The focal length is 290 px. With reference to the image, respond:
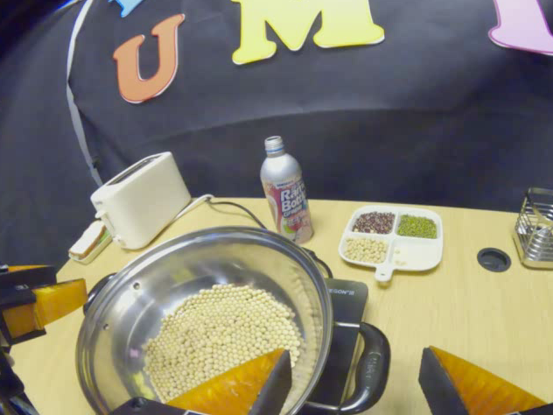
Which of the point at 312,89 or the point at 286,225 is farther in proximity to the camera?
the point at 312,89

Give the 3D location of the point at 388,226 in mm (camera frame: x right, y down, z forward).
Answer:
(182, 33, 437)

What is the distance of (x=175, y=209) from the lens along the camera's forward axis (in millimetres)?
712

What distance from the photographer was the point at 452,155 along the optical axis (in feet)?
1.64

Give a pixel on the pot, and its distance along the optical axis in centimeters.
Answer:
[185,270], 32.3 centimeters

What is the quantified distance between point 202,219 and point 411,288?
1.678 feet

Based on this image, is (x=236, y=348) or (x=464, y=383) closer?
(x=464, y=383)

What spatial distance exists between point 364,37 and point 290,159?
0.35 m

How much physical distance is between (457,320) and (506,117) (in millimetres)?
456

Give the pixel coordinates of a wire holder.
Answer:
(544, 227)

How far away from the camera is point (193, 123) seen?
76.8cm

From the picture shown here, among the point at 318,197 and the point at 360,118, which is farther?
the point at 318,197

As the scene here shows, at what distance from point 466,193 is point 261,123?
1.723ft

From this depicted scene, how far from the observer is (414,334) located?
0.843 ft

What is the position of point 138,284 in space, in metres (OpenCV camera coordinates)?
(-0.175, 0.095, 0.304)

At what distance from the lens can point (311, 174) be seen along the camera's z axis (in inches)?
27.61

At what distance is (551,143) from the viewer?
0.35 metres

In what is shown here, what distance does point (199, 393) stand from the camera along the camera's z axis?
0.09 meters

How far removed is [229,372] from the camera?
0.11 m
